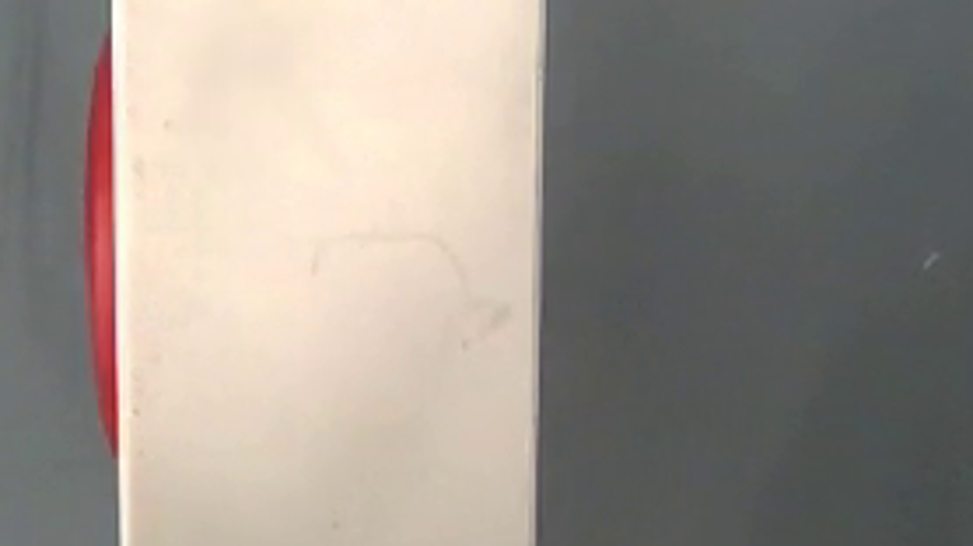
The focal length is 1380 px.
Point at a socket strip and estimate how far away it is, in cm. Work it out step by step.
Pixel: (323, 320)
Opposite edges: (120, 458), (533, 458)
Apparent span = 533 - 120 = 413 px
Actual span ≈ 2.8 cm
Distance from the camera = focal length · actual span / apparent span = 1380 · 2.8 / 413 = 9.4 cm
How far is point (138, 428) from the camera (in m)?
0.09
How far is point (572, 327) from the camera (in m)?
0.26
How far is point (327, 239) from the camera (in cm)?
9.0
